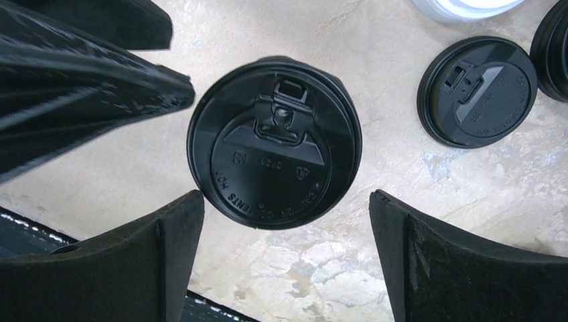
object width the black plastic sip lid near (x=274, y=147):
9 centimeters.
